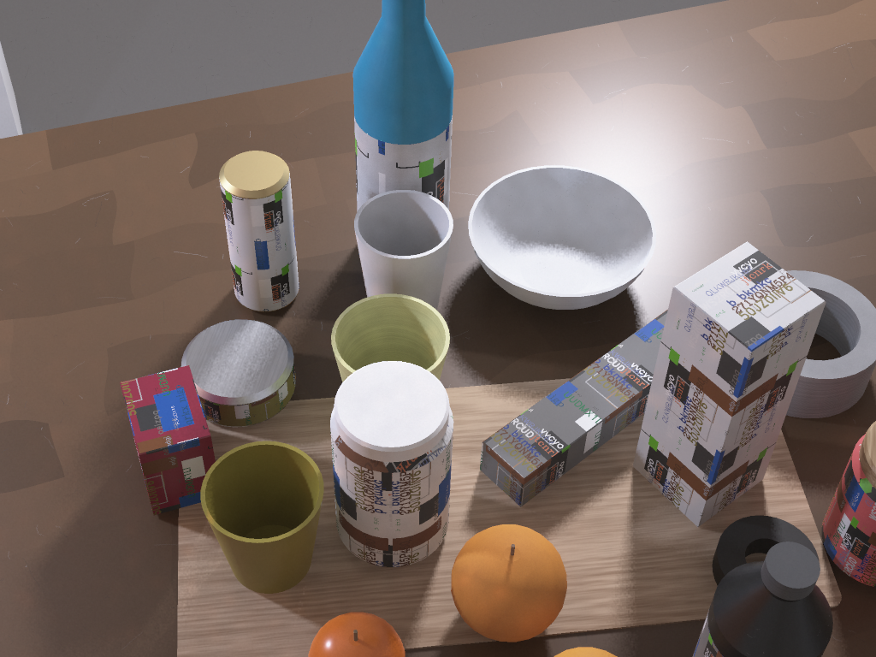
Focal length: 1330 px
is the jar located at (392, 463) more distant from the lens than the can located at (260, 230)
No
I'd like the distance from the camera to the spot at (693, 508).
The depth at the spot at (693, 508) is 0.949 m.
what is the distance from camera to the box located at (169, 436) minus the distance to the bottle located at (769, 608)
How much farther the box located at (169, 436) is than the bottle located at (769, 608) from the camera: 0.161 m.
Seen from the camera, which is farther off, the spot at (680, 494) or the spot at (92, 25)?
In this photo, of the spot at (680, 494) and the spot at (92, 25), the more distant one is the spot at (92, 25).
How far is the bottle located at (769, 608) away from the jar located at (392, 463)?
Going straight from the bottle located at (769, 608) to the jar located at (392, 463) covers 0.244 m.
